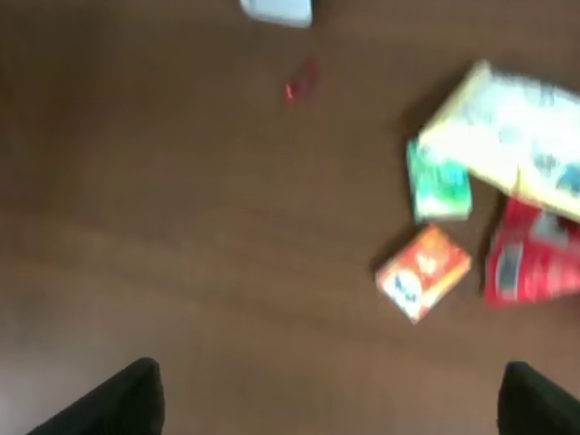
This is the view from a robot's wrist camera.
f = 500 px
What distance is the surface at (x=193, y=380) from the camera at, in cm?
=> About 49.0cm
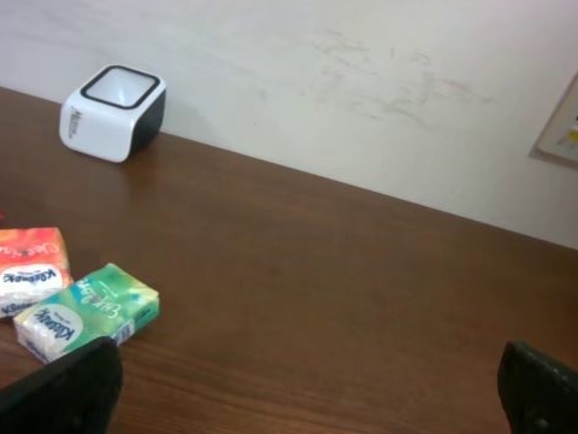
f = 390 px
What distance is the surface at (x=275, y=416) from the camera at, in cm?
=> About 26.5cm
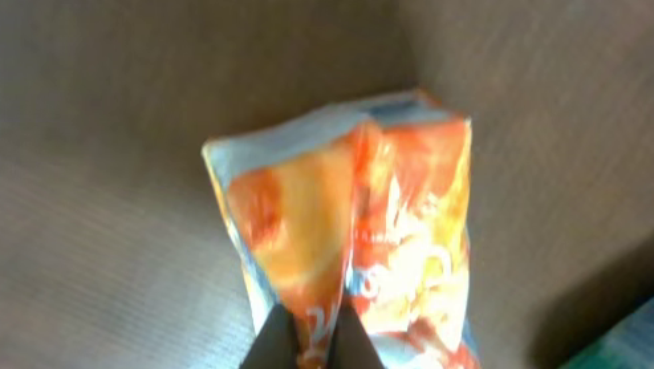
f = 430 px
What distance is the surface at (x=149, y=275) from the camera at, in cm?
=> About 10.7cm
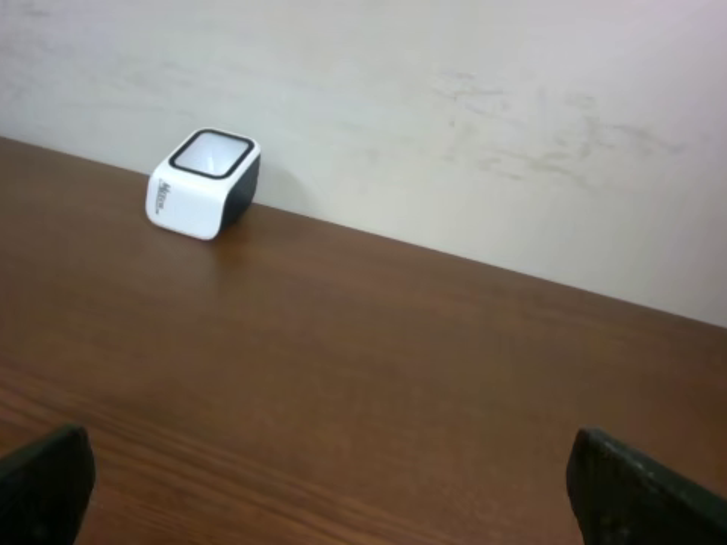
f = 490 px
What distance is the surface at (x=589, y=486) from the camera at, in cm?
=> About 9.1cm
